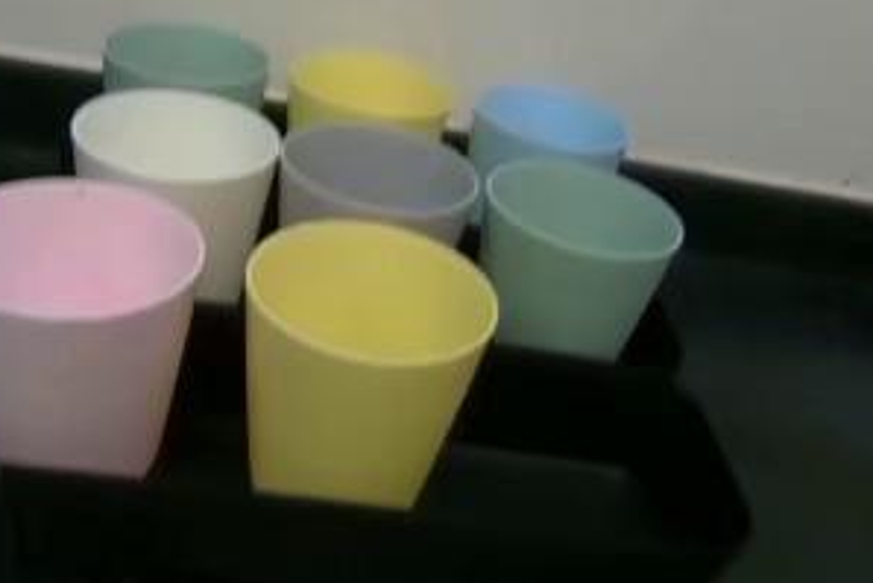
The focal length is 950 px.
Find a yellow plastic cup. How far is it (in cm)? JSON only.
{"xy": [373, 309], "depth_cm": 32.5}
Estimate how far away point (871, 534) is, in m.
0.370
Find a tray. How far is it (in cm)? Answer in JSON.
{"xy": [561, 487], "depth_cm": 35.5}
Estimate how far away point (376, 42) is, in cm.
50.2
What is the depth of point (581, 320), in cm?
35.8
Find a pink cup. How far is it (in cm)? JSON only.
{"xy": [65, 256], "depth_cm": 30.7}
